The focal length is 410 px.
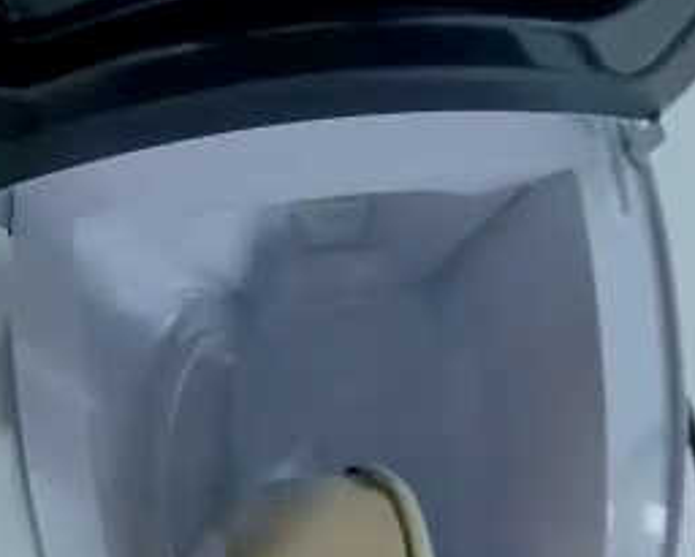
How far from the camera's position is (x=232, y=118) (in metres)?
0.125

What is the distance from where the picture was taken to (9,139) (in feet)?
0.361

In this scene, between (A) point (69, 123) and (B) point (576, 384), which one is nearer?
(A) point (69, 123)

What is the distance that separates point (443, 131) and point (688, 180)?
22.91 inches

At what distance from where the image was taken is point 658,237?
13.4cm

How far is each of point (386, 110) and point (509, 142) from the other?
4.6 centimetres

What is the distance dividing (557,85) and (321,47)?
0.073m

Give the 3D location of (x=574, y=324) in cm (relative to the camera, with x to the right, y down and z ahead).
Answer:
(8.7, 1.5, 14.5)

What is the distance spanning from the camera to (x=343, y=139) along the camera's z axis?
0.467 ft

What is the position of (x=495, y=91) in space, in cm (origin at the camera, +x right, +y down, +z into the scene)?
(4.5, -6.0, 12.4)

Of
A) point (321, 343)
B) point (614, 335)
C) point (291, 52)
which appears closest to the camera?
point (291, 52)

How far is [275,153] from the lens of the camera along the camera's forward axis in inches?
5.66

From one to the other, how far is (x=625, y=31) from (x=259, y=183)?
0.124 m

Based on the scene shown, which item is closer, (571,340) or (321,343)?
(571,340)

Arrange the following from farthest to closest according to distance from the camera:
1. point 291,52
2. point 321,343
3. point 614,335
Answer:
1. point 321,343
2. point 614,335
3. point 291,52

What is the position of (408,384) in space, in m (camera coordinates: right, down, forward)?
(0.061, 0.103, 0.390)

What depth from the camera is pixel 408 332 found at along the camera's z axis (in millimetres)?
400

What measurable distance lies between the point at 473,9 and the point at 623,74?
2.18 inches

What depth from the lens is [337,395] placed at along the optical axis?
389 mm

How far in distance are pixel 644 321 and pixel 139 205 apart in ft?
0.621

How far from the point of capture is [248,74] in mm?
112

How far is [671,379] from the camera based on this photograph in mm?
123
